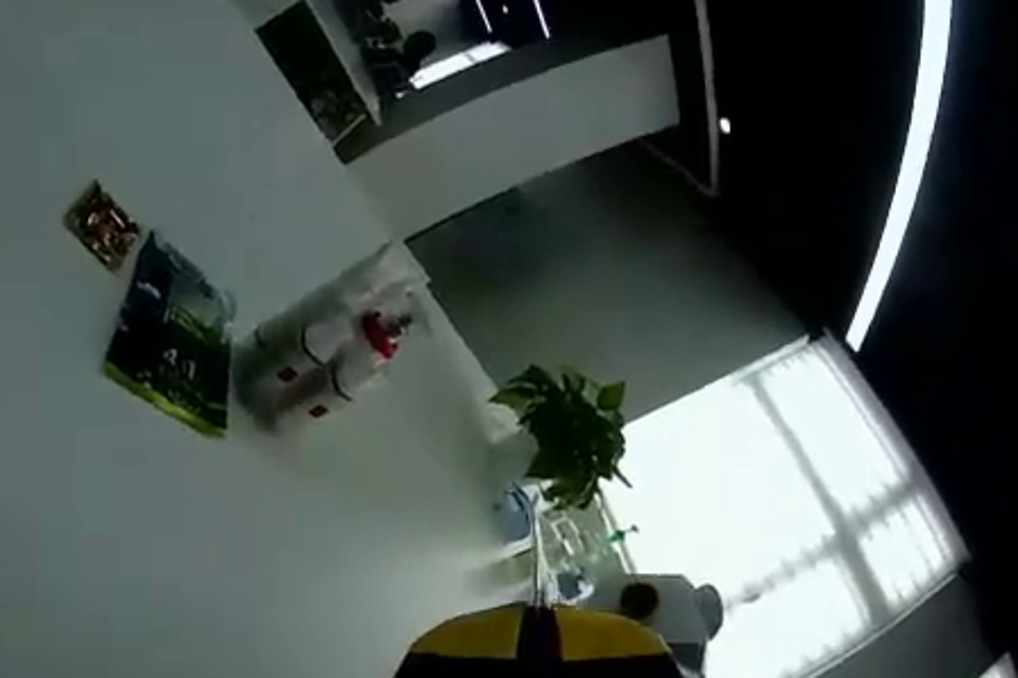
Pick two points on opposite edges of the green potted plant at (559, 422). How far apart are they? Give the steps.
True size ≈ 35.7 cm
Opposite edges: (558, 376), (561, 506)
Apparent size = √((561 − 558)² + (506 − 376)²) = 130 px
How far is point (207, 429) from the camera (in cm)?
29.3
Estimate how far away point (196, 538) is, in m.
0.239
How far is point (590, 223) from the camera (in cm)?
342.1
